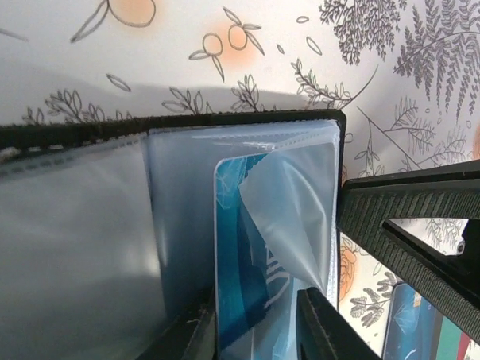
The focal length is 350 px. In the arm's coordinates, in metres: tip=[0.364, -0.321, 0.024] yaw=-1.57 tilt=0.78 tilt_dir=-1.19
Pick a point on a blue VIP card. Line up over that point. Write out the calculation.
Blue VIP card: pixel (253, 282)
Where the gripper would land: (257, 304)
Offset right in the image ≈ -0.001 m
Offset up in the image ≈ 0.006 m
Image right, in the arm's axes = (cos(yaw), sin(yaw)) = (cos(-1.57), sin(-1.57)) = (0.001, -1.000)
Image up, in the arm's axes = (-sin(yaw), cos(yaw)) = (1.000, 0.001)
Move = offset right × image right + offset up × image up = -0.001 × (0.001, -1.000) + 0.006 × (1.000, 0.001) = (0.006, 0.001) m
New position = tip + move = (0.364, -0.321) + (0.006, 0.001) = (0.370, -0.320) m
Length of the move = √(0.006² + 0.001²) = 0.006 m
Already lined up (within 0.02 m)? 0.006 < 0.02, so yes
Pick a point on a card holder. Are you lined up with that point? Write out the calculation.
Card holder: pixel (66, 230)
Where the gripper would land: (257, 304)
Offset right in the image ≈ -0.043 m
Offset up in the image ≈ 0.027 m
Image right, in the arm's axes = (cos(yaw), sin(yaw)) = (cos(-1.57), sin(-1.57)) = (0.001, -1.000)
Image up, in the arm's axes = (-sin(yaw), cos(yaw)) = (1.000, 0.001)
Move = offset right × image right + offset up × image up = -0.043 × (0.001, -1.000) + 0.027 × (1.000, 0.001) = (0.027, 0.043) m
New position = tip + move = (0.364, -0.321) + (0.027, 0.043) = (0.391, -0.278) m
Length of the move = √(0.027² + 0.043²) = 0.051 m
Lined up (within 0.02 m)? 0.051 ≥ 0.02, so no
